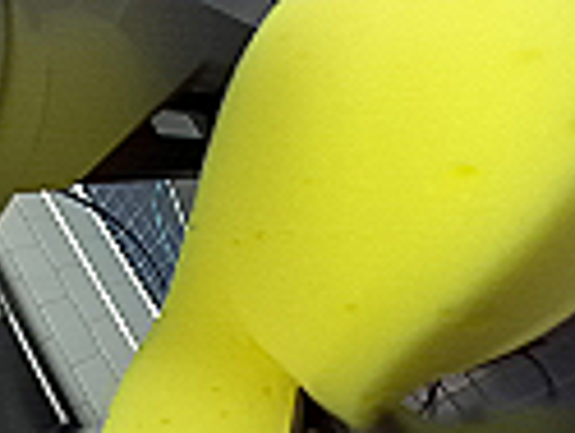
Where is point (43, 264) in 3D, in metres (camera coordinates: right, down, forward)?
(-0.595, 0.118, 0.944)

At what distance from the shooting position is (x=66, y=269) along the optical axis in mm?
977

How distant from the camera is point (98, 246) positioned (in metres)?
1.073

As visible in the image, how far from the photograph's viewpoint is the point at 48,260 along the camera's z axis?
95.8cm

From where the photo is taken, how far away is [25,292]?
0.875 meters

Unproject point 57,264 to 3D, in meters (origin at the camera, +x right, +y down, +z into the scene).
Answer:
(-0.573, 0.120, 0.966)

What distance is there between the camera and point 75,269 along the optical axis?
3.255 ft

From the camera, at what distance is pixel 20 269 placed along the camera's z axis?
89.9cm

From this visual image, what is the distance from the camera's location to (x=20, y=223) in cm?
96.8

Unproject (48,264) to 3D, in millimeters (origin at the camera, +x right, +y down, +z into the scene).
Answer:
(-588, 119, 952)

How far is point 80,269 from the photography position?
39.46 inches

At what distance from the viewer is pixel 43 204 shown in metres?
1.038
